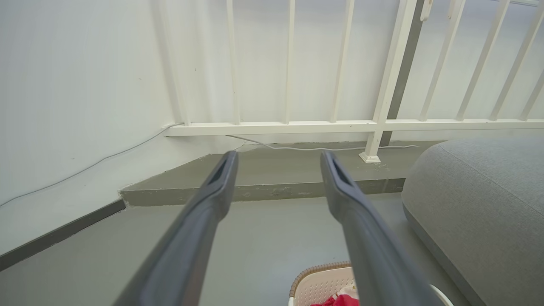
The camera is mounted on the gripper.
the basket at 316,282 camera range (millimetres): 422
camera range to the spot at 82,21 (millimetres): 505
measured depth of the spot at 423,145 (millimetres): 1060
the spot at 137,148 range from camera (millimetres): 715
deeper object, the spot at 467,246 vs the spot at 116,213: spot at 116,213
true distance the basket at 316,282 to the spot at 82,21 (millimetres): 837
